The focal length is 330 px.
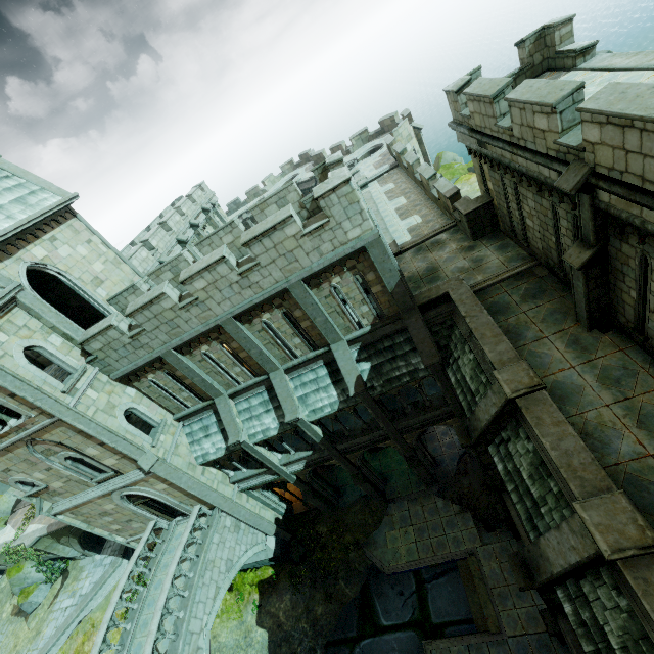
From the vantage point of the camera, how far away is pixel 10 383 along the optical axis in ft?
36.9

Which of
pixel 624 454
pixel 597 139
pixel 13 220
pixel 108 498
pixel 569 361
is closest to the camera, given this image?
pixel 597 139

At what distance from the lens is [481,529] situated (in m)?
16.2

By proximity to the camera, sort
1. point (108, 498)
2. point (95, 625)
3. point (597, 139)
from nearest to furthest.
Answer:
point (597, 139) → point (108, 498) → point (95, 625)

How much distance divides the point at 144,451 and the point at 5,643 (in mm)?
27483

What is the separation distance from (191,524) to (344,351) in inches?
438

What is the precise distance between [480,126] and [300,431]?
54.8 ft

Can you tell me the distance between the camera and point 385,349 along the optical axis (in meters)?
13.8

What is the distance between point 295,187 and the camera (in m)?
13.2

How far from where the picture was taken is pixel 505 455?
9406mm

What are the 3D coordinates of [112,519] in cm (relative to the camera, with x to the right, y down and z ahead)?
(-1149, 1034, 1755)

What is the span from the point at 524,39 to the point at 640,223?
973cm

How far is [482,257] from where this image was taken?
13.9 meters

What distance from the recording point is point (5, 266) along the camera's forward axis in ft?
41.6

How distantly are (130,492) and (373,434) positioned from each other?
12.0 metres

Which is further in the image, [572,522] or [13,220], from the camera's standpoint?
[13,220]

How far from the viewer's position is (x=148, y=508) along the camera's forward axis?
17.1 metres

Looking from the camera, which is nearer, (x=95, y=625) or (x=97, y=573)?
(x=95, y=625)

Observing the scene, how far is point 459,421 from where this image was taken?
50.2 feet

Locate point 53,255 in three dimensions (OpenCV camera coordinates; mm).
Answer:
(-12245, -3181, 14648)

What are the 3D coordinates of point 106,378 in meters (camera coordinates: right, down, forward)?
(-9.71, 2.27, 14.41)

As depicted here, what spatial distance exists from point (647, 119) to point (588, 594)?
346 inches
